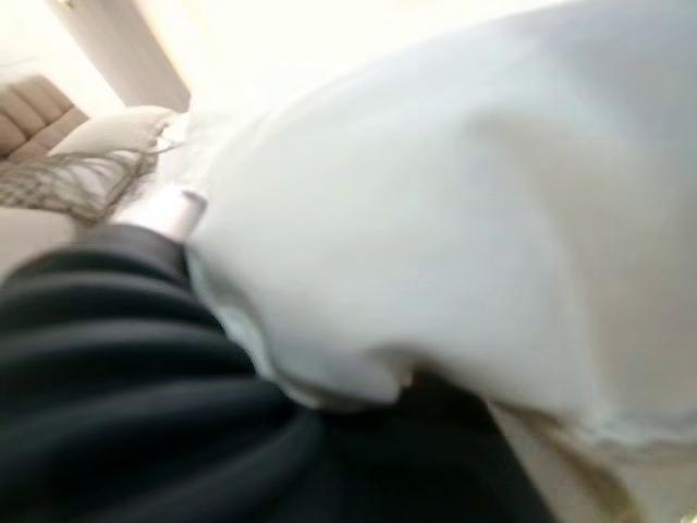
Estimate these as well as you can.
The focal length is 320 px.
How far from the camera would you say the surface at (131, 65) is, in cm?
219.0 cm
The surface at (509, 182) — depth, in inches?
2.1 in
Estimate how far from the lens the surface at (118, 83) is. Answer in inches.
85.6 in
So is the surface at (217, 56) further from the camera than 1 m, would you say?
Yes
